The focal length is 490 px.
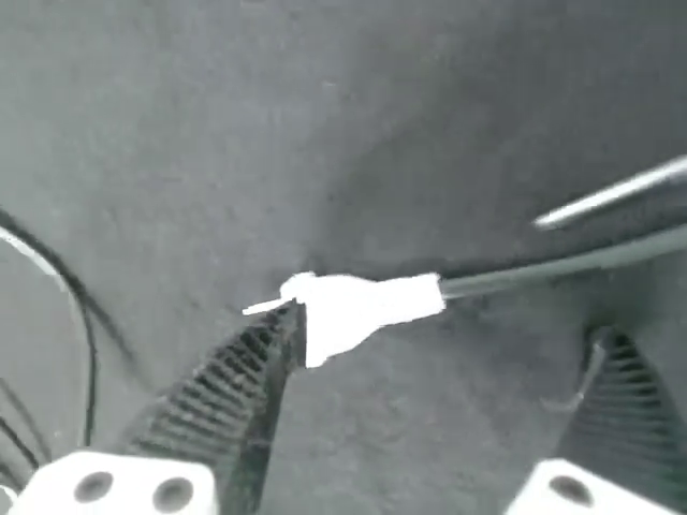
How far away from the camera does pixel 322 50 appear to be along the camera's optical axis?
11.8 cm

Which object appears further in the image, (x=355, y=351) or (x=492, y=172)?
(x=355, y=351)

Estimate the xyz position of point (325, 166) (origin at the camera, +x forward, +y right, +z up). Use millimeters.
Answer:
(126, -3, 22)

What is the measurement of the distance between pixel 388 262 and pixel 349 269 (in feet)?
0.04

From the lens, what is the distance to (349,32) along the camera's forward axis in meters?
0.12

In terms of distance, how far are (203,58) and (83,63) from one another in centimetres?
4.1

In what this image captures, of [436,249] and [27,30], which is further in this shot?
[27,30]

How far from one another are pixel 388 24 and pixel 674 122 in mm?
63

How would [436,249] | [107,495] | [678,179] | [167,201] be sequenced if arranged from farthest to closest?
[167,201] → [436,249] → [678,179] → [107,495]

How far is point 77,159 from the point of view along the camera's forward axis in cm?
15.4

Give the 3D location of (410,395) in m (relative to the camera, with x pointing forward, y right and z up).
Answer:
(0.137, 0.021, -0.041)

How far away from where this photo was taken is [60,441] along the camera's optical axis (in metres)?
0.20

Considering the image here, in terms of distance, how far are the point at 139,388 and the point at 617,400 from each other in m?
0.15

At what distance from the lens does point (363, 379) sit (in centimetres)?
14.1

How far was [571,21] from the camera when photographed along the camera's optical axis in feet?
0.33

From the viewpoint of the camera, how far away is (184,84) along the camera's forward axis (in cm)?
13.3

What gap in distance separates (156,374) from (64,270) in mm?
48

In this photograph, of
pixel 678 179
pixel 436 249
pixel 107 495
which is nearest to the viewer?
pixel 107 495

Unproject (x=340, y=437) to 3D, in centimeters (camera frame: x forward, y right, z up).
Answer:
(15.0, 0.1, -5.7)

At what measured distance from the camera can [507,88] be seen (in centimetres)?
10.7

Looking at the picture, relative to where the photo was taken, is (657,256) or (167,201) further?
(167,201)

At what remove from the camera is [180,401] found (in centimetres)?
9.1

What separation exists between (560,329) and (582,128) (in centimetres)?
4.7
